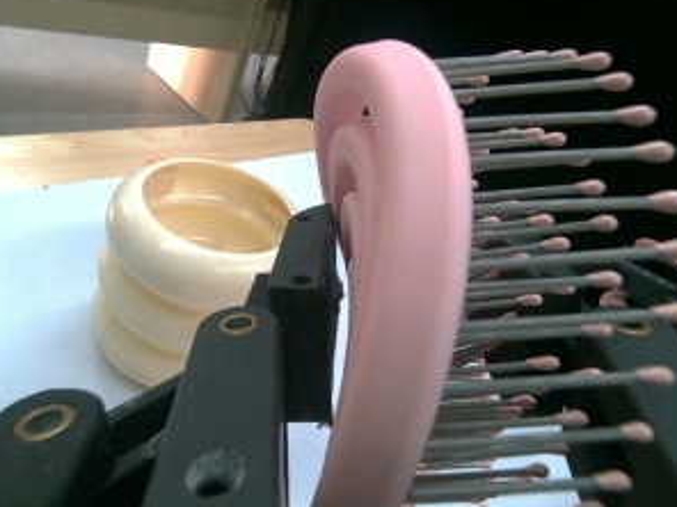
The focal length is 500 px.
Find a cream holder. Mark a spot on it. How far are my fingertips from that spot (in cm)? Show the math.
Where the fingertips would meet: at (396, 248), depth ≈ 11.2 cm
Cream holder: at (200, 218), depth ≈ 29.8 cm
Forward = object depth - fingertip depth = 29.8 - 11.2 = 18.6 cm
Right of the fingertips ≈ -10.1 cm
Down from the fingertips ≈ -1.5 cm
Distance = √(forward² + right² + down²) = √(18.6² + (-10.1)² + (-1.5)²) = 21.2 cm
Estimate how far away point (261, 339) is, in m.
0.071
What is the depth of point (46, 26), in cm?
133.6
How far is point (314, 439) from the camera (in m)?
0.286
